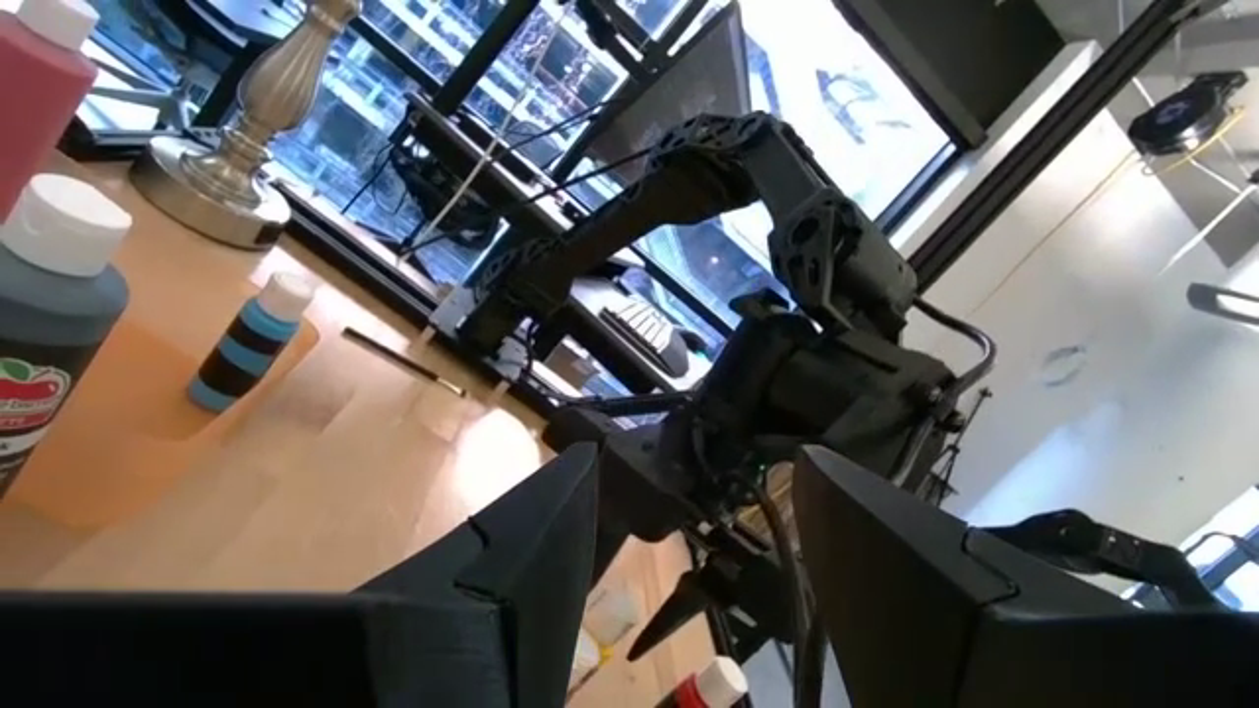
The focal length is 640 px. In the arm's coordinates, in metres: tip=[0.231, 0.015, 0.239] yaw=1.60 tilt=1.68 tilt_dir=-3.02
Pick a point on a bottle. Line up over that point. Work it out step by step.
Bottle: at (63, 288)
Going straight down, the gripper lands: below the image
Offset right in the image ≈ -0.167 m
Offset up in the image ≈ 0.106 m
Image right, in the arm's axes = (cos(yaw), sin(yaw)) = (cos(1.60), sin(1.60)) = (-0.029, 1.000)
Image up, in the arm's axes = (-sin(yaw), cos(yaw)) = (-1.000, -0.029)
Move = offset right × image right + offset up × image up = -0.167 × (-0.029, 1.000) + 0.106 × (-1.000, -0.029) = (-0.101, -0.170) m
Goal = tip + move = (0.231, 0.015) + (-0.101, -0.170) = (0.130, -0.155) m
Distance to move = √((-0.101)² + (-0.170)²) = 0.198 m
Lined up before moving (within 0.02 m)? 0.198 ≥ 0.02, so no
